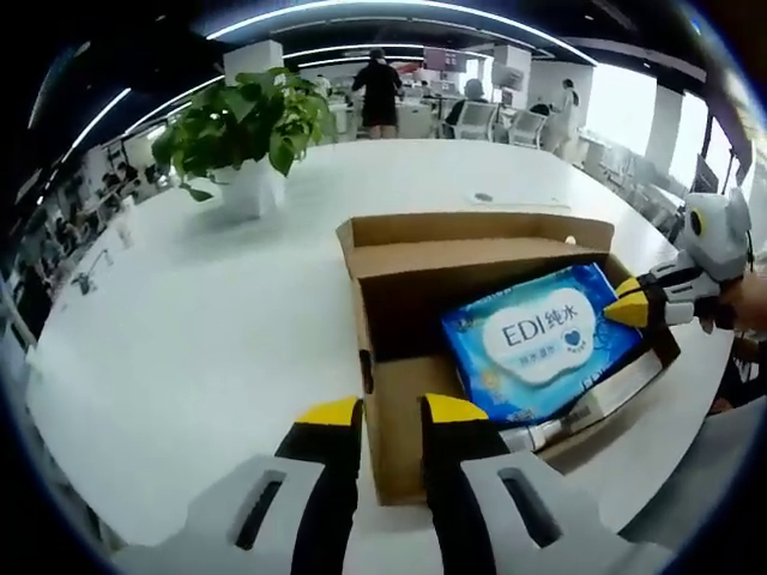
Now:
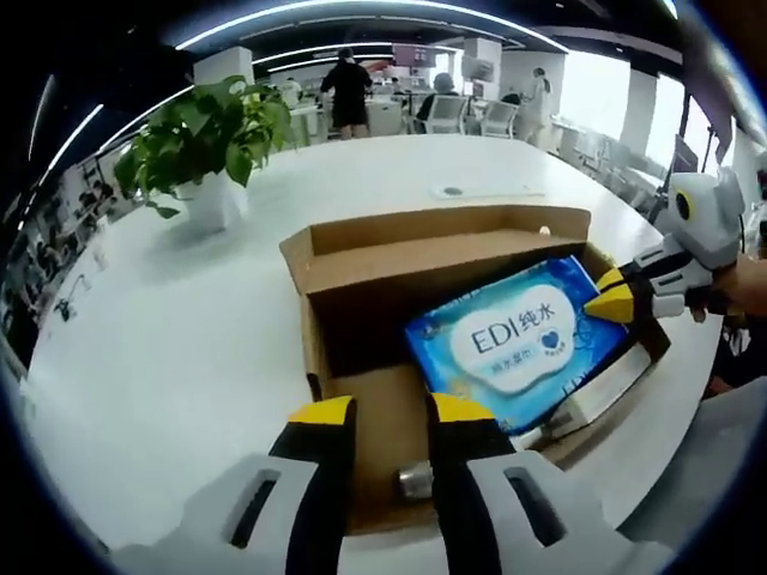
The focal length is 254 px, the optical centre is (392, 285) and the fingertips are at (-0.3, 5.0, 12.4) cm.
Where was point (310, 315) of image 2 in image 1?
[362, 299]
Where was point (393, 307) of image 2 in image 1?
[432, 299]
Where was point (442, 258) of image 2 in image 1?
[479, 256]
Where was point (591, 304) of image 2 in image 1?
[610, 308]
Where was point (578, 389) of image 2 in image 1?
[595, 385]
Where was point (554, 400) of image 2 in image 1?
[574, 394]
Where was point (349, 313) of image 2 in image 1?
[393, 301]
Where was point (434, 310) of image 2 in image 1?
[469, 305]
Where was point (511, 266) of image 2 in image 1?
[539, 269]
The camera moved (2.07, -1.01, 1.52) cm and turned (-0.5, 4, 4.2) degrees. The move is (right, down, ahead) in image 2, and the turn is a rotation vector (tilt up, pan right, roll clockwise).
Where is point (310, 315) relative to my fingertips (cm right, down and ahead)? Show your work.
Match in image 1: (362, 299)
Lens distortion: too large to triangulate
Estimated depth ≈ 16.3 cm
Right of the camera ≈ -5.5 cm
Down from the camera ≈ 2.0 cm
From the fingertips = (right, down, depth) - fingertips = (-5.5, 2.0, 16.3) - (-0.3, 5.0, 12.4) = (-5.2, -3.0, 3.9) cm
If I closed now, would that point be between the fingertips? no
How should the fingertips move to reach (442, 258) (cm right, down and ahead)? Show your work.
Match in image 1: (479, 256)
Lens distortion: too large to triangulate
Estimated depth ≈ 21.3 cm
Right of the camera = (x - centre x) × depth / focal length = (442 - 392) × 21.3 / 254 = 4.2 cm
Down from the camera = (y - centre y) × depth / focal length = (258 - 285) × 21.3 / 254 = -2.3 cm
From the fingertips = (right, down, depth) - fingertips = (4.2, -2.3, 21.3) - (-0.3, 5.0, 12.4) = (4.5, -7.3, 8.9) cm
If I closed now, would that point be between the fingertips? no
